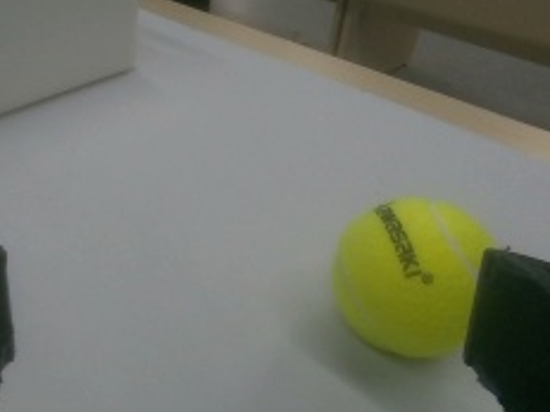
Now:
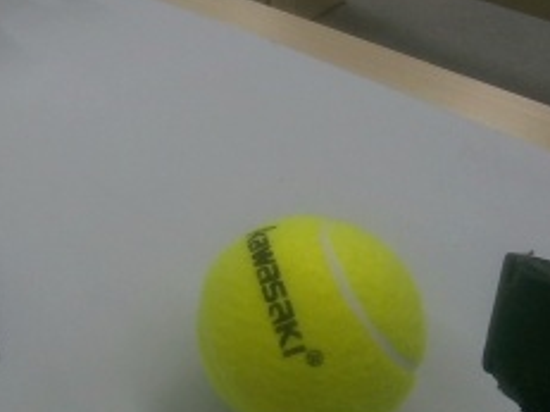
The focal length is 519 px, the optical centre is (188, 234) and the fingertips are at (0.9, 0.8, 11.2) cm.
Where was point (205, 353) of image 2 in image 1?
[342, 286]
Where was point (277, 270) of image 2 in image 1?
[400, 224]
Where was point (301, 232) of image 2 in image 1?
[414, 202]
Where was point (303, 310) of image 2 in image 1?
[420, 248]
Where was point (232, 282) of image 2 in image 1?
[367, 233]
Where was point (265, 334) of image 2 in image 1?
[392, 264]
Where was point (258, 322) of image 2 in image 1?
[387, 256]
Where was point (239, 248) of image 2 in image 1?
[368, 215]
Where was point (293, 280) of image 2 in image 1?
[412, 230]
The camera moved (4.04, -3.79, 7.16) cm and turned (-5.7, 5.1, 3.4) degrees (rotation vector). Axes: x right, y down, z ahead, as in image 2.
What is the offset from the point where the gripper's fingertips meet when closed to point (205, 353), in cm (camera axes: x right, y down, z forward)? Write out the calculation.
In image 1: (342, 286)
Lens distortion: small
Without the rotation = (342, 286) rotated by (5.7, -5.1, -3.4) degrees = (294, 226)
Parallax in y = 226 - 353 = -127 px
Pixels from centre = 226 - 234 = -8 px
Depth = (focal length * move down - pixels from centre * move ahead) / parallax = (519 * (-3.79) - (-8) * 7.16) / (-127) = (-1967.01 - (-57.28)) / (-127) = -1909.73 / (-127) = 15.0 cm
Right of the camera = (x - centre x) * depth / focal length = (205 - 188) * 15.0 / 519 = 0.5 cm
Down from the camera = (y - centre y) * depth / focal length = (353 - 234) * 15.0 / 519 = 3.4 cm
From the fingertips = (right, down, depth) - fingertips = (0.5, 3.4, 15.0) - (0.9, 0.8, 11.2) = (-0.4, 2.6, 3.8) cm
Is that point where the fingertips would close? no
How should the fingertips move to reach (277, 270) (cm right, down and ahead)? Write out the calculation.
In image 1: (400, 224)
Lens distortion: small
Without the rotation = (400, 224) rotated by (5.7, -5.1, -3.4) degrees = (347, 162)
Parallax in y = 162 - 270 = -108 px
Pixels from centre = 162 - 234 = -72 px
Depth = (focal length * move down - pixels from centre * move ahead) / parallax = (519 * (-3.79) - (-72) * 7.16) / (-108) = (-1967.01 - (-515.52)) / (-108) = -1451.49 / (-108) = 13.4 cm
Right of the camera = (x - centre x) * depth / focal length = (277 - 188) * 13.4 / 519 = 2.3 cm
Down from the camera = (y - centre y) * depth / focal length = (270 - 234) * 13.4 / 519 = 0.9 cm
From the fingertips = (right, down, depth) - fingertips = (2.3, 0.9, 13.4) - (0.9, 0.8, 11.2) = (1.4, 0.1, 2.2) cm
Is that point where the fingertips would close? no
